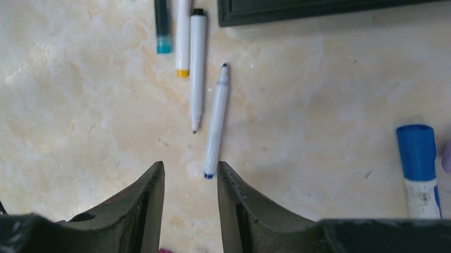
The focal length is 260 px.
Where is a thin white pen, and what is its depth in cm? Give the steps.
Pixel: (198, 18)
Edges: (197, 129), (198, 8)
Apparent size = sqrt((198 - 197)**2 + (129 - 8)**2) = 121 px
Actual size ~ 8.2 cm
Distance = focal length * actual size / apparent size = 260 * 8.2 / 121 = 17.6 cm
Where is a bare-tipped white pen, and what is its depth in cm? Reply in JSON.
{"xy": [223, 83], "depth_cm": 17.5}
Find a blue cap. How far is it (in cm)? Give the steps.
Pixel: (414, 134)
Edges: (413, 124), (422, 180)
Apparent size = sqrt((422 - 413)**2 + (180 - 124)**2) = 57 px
Actual size ~ 3.3 cm
Distance = focal length * actual size / apparent size = 260 * 3.3 / 57 = 15.1 cm
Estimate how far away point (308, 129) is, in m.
0.172
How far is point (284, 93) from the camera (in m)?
0.171
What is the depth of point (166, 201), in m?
0.223
